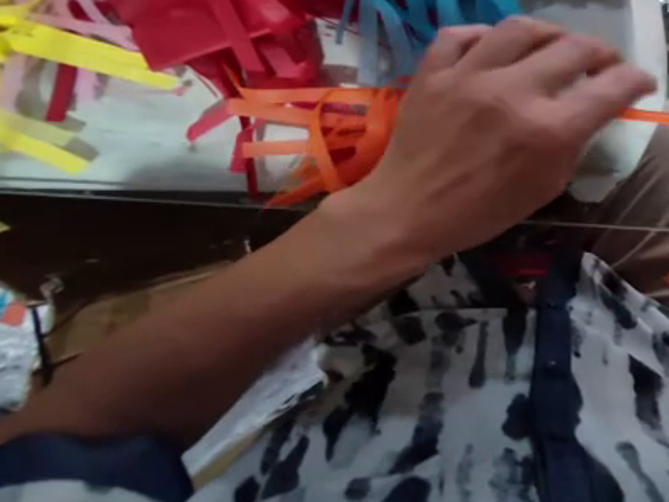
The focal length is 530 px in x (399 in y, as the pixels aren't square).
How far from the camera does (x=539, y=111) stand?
0.175 metres

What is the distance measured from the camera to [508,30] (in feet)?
0.601

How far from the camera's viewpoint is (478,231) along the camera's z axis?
0.716ft

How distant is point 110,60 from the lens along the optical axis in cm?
30.8

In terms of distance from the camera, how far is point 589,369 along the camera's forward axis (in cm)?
41.4

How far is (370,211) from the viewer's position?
0.230 metres

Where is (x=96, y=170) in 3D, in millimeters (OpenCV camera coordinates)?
(-131, -63, 340)

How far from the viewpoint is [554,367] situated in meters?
0.417

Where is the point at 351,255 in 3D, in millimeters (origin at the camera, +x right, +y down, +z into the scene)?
(8, 2, 232)

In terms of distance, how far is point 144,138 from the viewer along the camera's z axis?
1.066ft

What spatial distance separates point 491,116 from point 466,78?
0.026 metres

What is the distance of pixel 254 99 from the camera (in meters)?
0.272

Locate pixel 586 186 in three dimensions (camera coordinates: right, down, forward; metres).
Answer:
(0.181, -0.054, 0.364)
